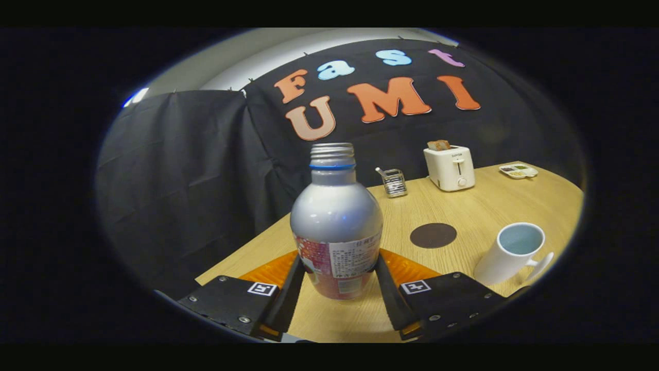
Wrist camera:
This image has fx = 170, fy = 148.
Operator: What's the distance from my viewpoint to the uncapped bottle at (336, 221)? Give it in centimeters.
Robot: 10 centimeters
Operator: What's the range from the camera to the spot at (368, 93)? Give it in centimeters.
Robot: 77 centimeters
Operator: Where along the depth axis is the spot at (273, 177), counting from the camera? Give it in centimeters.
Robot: 113 centimeters
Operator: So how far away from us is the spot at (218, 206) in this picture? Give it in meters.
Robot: 0.87 meters
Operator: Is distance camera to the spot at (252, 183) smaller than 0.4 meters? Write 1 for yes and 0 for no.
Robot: 0
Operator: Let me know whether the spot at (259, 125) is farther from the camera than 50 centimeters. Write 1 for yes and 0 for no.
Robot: 1
